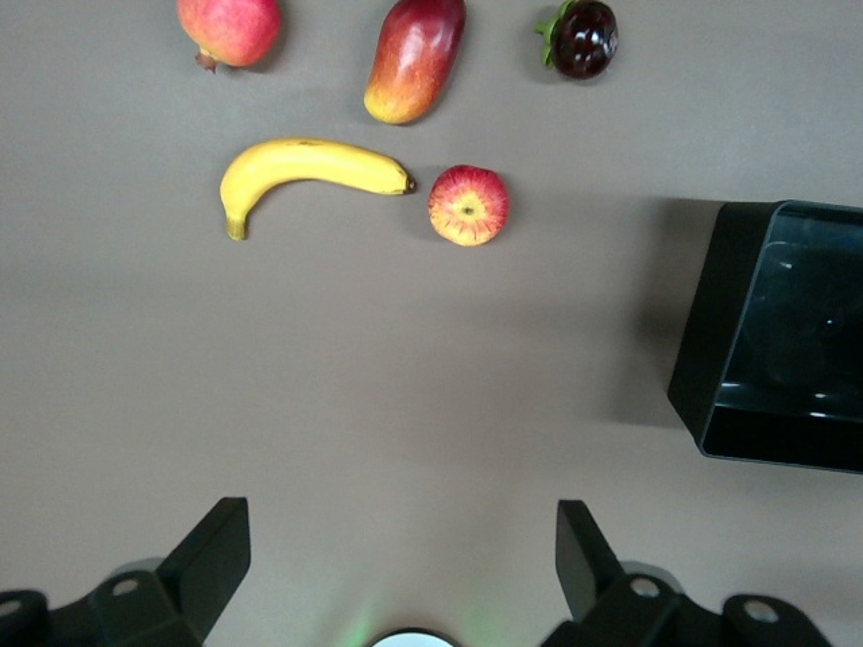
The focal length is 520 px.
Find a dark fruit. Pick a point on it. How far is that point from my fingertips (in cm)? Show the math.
Where the fingertips would meet: at (403, 526), depth ≈ 16.4 cm
Dark fruit: at (580, 34), depth ≈ 42.9 cm
Ahead = object depth - fingertip depth = 42.9 - 16.4 = 26.5 cm
Right of the fingertips ≈ 13.0 cm
Down from the fingertips ≈ -30.7 cm
Distance = sqrt(ahead^2 + right^2 + down^2) = sqrt(26.5^2 + 13.0^2 + (-30.7)^2) = 42.6 cm
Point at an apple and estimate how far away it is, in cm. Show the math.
Location: (468, 198)
Opposite edges: (467, 165), (467, 245)
Size in the image = 245 - 165 = 80 px
True size ≈ 7.1 cm
Distance from the camera = focal length * true size / size in the image = 520 * 7.1 / 80 = 46.1 cm
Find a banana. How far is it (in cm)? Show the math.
Location: (283, 161)
Opposite edges: (222, 199), (381, 154)
Size in the image = sqrt((381 - 222)^2 + (199 - 154)^2) = 165 px
True size ≈ 16.2 cm
Distance from the camera = focal length * true size / size in the image = 520 * 16.2 / 165 = 51.1 cm
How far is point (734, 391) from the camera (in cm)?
58.5
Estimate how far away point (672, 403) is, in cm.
57.3
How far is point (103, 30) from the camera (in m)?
0.482
